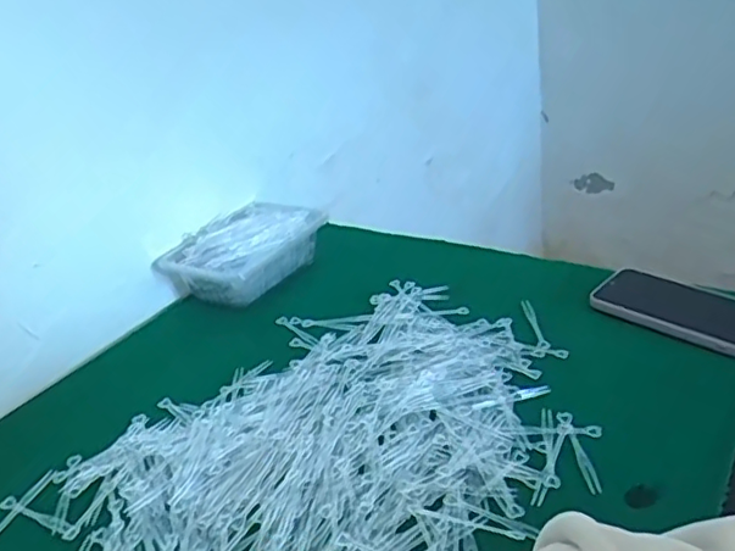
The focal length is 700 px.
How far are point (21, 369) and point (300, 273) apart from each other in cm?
32.1

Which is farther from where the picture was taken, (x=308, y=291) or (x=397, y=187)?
(x=397, y=187)

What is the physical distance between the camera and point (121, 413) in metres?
0.823

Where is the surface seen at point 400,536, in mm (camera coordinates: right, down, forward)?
(23, 179, 478)

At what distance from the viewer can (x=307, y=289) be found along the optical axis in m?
0.824

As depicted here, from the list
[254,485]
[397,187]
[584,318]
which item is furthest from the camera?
[397,187]

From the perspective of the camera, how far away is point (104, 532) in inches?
20.68

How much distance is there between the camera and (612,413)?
545mm

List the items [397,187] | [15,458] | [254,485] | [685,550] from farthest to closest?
[397,187] > [15,458] > [254,485] > [685,550]

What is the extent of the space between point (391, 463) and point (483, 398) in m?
0.101

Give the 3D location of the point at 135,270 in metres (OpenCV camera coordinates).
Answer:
(-0.255, -0.006, 0.786)

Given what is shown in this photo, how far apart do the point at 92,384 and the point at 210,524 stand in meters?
0.368

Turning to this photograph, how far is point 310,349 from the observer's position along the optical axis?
686 millimetres

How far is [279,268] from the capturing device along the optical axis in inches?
31.37

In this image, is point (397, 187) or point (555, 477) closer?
point (555, 477)

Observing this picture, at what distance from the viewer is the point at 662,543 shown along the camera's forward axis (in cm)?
36.8

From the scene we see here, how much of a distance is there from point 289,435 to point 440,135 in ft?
3.119

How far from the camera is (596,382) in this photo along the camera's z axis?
584 millimetres

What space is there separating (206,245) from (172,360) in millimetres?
142

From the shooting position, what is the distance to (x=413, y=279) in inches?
30.33

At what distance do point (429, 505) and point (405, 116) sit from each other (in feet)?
3.148

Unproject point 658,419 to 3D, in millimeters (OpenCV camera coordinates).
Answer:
(229, 114, 539)
